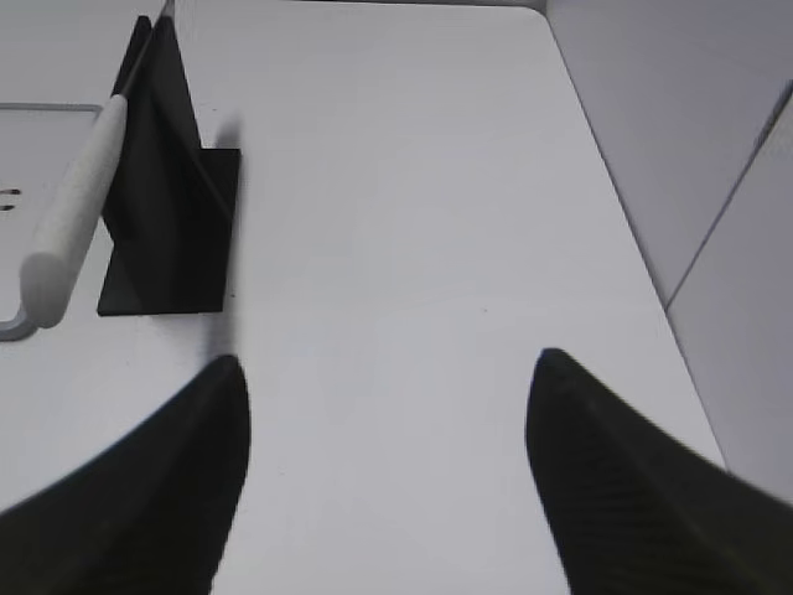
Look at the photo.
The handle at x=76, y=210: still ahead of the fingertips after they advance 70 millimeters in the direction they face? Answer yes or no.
yes
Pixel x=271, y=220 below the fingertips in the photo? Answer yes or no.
no
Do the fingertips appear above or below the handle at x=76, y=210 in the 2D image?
below
